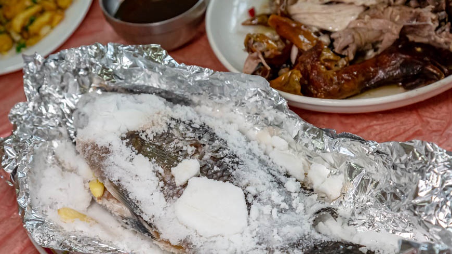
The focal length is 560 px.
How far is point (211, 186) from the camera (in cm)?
48.3
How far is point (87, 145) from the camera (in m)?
0.53
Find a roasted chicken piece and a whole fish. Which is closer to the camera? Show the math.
Roasted chicken piece: at (368, 71), depth ≈ 56.6 cm
Whole fish: at (217, 160), depth ≈ 50.3 cm
Comparison: 50.3 < 56.6
Closer to the camera: whole fish
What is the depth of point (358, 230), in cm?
47.0
